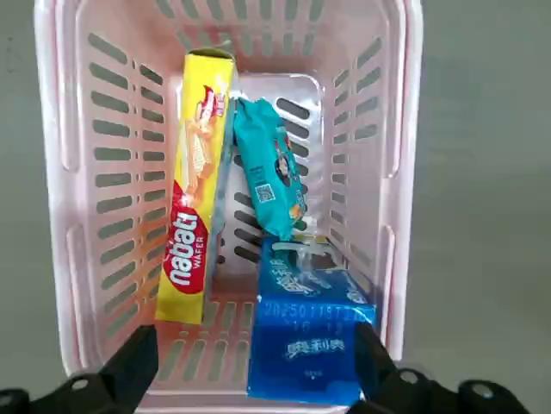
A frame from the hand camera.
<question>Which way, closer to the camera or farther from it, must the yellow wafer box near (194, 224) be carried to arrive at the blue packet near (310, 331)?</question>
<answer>Closer</answer>
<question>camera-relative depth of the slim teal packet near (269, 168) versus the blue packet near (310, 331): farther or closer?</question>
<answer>Farther</answer>
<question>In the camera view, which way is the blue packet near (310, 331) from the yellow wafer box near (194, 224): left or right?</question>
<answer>Right</answer>
